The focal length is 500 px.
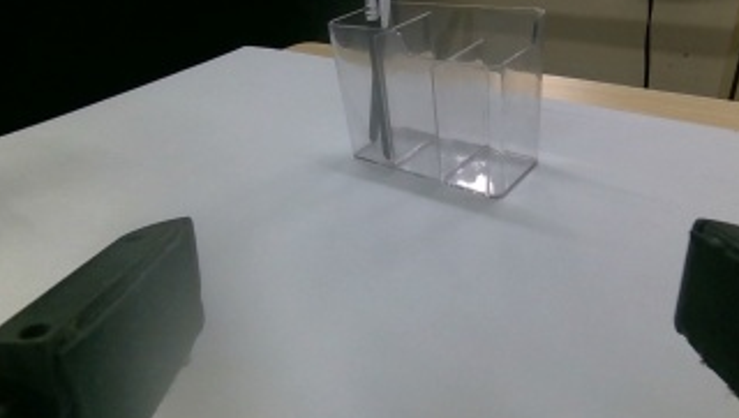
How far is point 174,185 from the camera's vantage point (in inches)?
15.19

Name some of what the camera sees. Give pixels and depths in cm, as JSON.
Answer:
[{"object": "pens", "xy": [377, 54], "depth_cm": 30.8}, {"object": "organizer", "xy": [439, 100], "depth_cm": 29.3}]

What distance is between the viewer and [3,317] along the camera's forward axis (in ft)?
0.93

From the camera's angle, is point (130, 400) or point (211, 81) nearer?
point (130, 400)

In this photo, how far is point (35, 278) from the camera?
0.31 meters

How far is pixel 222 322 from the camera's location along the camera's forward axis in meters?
0.26

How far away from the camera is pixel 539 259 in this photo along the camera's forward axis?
257mm

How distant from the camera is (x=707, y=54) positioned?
122.9cm

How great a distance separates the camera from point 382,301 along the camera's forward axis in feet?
0.82

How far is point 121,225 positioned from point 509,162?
26.1cm

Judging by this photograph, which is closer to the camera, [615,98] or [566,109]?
[566,109]

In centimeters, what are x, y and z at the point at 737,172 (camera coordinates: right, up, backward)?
(22.5, 2.2, -29.4)

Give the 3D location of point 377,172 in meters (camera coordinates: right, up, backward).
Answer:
(0.006, 0.026, -0.357)

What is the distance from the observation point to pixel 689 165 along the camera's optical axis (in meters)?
0.31

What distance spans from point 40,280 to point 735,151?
0.44 m

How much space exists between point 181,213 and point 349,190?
0.384 feet

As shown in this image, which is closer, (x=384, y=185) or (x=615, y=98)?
(x=384, y=185)

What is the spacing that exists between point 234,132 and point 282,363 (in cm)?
27.8
